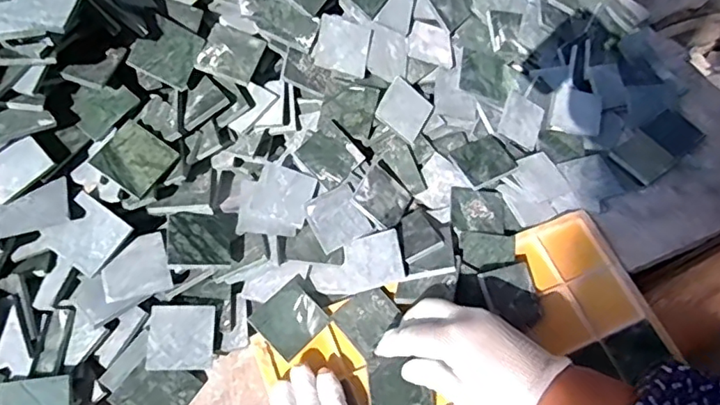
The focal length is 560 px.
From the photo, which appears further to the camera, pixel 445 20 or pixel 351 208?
pixel 445 20

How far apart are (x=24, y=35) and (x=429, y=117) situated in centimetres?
34.8

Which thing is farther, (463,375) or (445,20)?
(445,20)

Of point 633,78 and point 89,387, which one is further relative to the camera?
point 633,78

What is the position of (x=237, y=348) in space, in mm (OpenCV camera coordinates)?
(-100, 119, 453)

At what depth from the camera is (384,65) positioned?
54.4cm

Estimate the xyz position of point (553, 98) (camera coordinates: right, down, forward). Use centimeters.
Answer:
(20.4, -11.0, 58.5)

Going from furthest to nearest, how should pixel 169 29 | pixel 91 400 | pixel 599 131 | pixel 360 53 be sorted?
pixel 599 131
pixel 360 53
pixel 169 29
pixel 91 400

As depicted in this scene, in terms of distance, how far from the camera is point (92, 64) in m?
0.445

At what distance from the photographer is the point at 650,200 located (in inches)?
21.90

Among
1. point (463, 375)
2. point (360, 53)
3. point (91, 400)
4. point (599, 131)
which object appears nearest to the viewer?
point (463, 375)

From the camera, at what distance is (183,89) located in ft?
1.580

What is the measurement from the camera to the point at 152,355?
43.0 centimetres

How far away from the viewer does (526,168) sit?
1.771 ft

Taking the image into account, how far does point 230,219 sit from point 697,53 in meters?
1.316

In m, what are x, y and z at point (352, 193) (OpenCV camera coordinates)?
(-0.007, -0.008, 0.500)

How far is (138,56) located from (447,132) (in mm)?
300

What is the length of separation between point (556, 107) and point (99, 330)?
476 mm

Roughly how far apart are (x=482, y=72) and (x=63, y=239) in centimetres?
41.9

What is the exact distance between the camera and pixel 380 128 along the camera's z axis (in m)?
0.542

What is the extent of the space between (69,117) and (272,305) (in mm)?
220

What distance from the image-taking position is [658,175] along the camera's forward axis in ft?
1.834

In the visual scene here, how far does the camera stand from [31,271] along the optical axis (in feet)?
1.408
